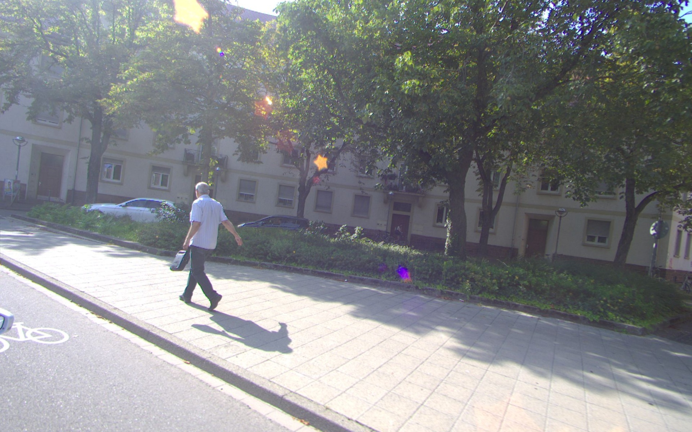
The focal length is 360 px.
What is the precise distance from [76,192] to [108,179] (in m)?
2.00

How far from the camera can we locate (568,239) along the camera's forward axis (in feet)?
77.4

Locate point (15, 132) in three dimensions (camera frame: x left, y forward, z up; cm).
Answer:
(2082, 2229, 563)

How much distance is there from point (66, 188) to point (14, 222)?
1267 cm

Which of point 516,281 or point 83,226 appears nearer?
point 516,281

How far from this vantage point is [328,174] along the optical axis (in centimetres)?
2793

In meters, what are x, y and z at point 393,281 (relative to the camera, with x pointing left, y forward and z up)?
(-0.99, 7.72, -1.16)

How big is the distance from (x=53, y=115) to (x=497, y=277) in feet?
81.8

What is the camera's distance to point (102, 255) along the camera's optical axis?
7.96 metres

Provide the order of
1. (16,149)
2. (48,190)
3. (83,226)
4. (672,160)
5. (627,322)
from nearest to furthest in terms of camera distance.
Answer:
(627,322)
(672,160)
(83,226)
(16,149)
(48,190)

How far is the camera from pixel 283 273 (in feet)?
25.7

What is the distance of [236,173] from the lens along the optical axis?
2733 centimetres

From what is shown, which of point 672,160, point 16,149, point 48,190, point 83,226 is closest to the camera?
point 672,160

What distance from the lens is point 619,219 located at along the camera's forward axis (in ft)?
73.0

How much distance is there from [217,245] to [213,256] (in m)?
0.24

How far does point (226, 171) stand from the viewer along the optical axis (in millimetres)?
26784

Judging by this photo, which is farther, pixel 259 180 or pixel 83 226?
pixel 259 180

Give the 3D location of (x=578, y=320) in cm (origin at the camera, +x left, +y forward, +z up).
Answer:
(-415, 639, -163)

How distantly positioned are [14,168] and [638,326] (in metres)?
31.1

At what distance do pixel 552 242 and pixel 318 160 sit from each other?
657 inches

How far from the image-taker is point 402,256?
9314mm

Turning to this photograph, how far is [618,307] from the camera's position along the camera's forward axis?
21.1ft

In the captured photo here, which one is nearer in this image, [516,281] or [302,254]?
[516,281]
